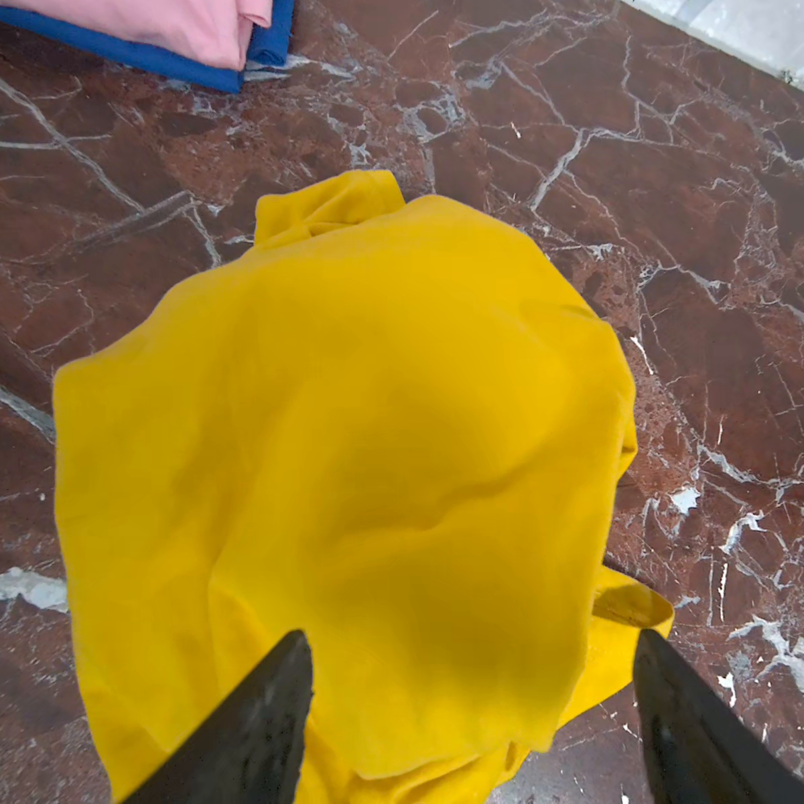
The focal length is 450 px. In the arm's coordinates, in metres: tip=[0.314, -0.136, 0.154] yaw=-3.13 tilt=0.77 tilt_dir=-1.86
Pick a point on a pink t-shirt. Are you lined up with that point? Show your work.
Pink t-shirt: pixel (202, 29)
Going straight down, the gripper lands at: (385, 586)
Gap right in the image ≈ -0.110 m
Gap up in the image ≈ 0.262 m
Image right, in the arm's axes = (cos(yaw), sin(yaw)) = (cos(-3.13), sin(-3.13)) = (-1.000, -0.012)
Image up, in the arm's axes = (-sin(yaw), cos(yaw)) = (0.012, -1.000)
Move = gap right × image right + gap up × image up = -0.110 × (-1.000, -0.012) + 0.262 × (0.012, -1.000) = (0.113, -0.261) m
Target = tip + move = (0.314, -0.136) + (0.113, -0.261) = (0.427, -0.397) m
Distance to move = √(0.113² + (-0.261)²) = 0.284 m
Lined up (within 0.02 m)? 0.284 ≥ 0.02, so no
